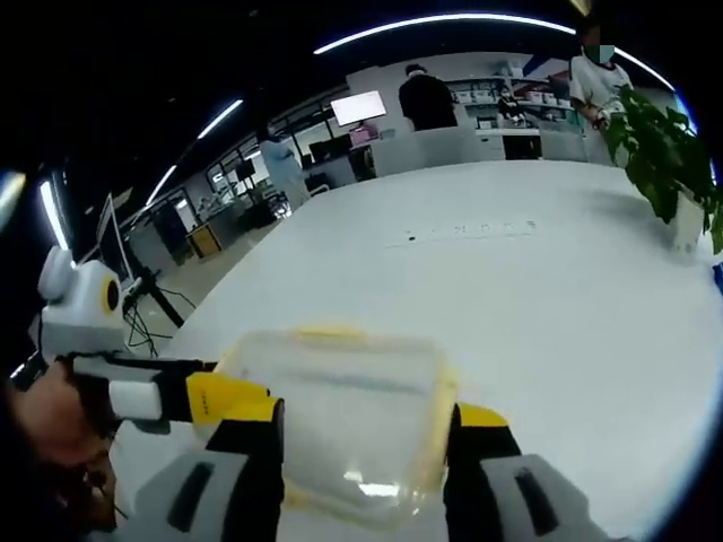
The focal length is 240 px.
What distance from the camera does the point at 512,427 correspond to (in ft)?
0.415

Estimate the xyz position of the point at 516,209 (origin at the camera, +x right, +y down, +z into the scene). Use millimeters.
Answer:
(295, -154, 368)

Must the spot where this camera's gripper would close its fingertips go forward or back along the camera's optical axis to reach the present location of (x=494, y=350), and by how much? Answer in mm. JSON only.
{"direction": "forward", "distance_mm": 56}

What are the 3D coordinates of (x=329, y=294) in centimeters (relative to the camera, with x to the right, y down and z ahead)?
(-4.8, 0.7, 33.8)

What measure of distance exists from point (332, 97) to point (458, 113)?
3509mm

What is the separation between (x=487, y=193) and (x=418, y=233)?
0.237 m

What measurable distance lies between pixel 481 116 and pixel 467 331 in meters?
4.925

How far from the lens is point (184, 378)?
0.094 meters

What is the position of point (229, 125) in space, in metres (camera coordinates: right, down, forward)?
(-2.832, -3.481, 3.562)

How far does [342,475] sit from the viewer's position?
0.133 m

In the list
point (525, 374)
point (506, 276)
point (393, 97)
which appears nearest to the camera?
point (525, 374)

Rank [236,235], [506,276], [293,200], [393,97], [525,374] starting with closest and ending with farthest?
[525,374] < [506,276] < [293,200] < [393,97] < [236,235]

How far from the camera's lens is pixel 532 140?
194.3cm

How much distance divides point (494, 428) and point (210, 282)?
361.7cm

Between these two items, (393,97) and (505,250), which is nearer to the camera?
(505,250)

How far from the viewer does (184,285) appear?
337.7 centimetres

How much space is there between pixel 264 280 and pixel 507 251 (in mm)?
437

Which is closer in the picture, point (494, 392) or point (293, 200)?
point (494, 392)

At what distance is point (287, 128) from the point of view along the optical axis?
439.5 centimetres

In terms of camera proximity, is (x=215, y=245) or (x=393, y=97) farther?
(x=215, y=245)

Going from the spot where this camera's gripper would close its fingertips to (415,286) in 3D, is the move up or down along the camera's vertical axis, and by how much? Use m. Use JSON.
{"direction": "up", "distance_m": 0.059}

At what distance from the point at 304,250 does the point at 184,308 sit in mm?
3115

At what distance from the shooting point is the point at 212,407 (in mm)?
96

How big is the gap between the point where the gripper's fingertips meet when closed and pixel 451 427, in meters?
0.049

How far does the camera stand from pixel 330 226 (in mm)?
582

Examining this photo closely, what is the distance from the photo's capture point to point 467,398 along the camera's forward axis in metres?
0.161

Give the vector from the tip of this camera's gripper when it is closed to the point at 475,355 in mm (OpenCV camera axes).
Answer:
(88, 3, 61)
